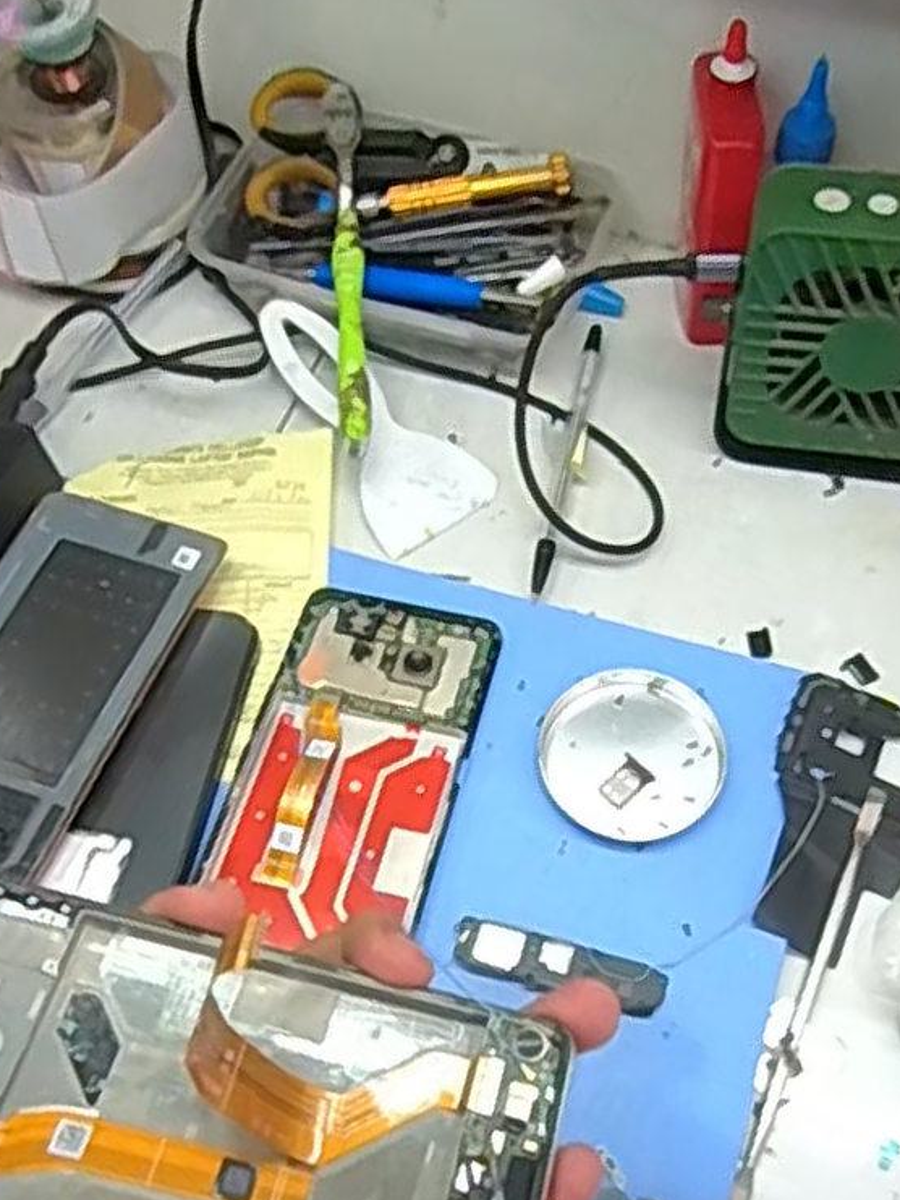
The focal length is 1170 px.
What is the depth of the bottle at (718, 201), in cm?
47.2
